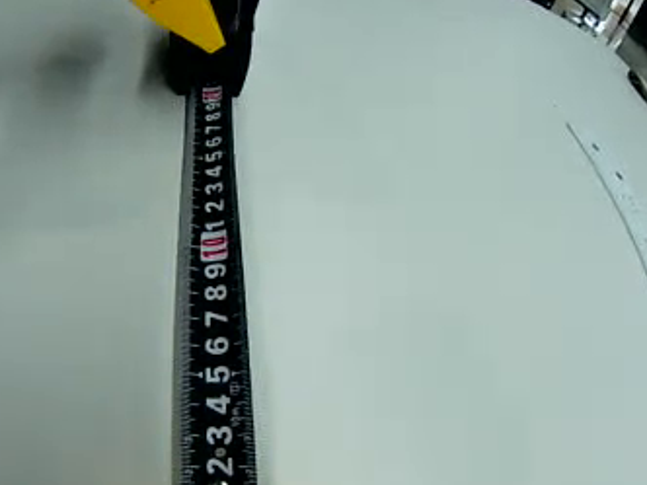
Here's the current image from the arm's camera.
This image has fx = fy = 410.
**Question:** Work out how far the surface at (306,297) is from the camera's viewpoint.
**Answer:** The surface at (306,297) lies at roughly 16.5 centimeters from the camera.

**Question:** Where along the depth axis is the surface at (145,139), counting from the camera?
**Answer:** Relative to the camera, the surface at (145,139) sits at a depth of 19.3 centimeters.

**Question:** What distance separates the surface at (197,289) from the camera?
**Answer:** The camera's distance to the surface at (197,289) comes out to 13.7 centimeters.

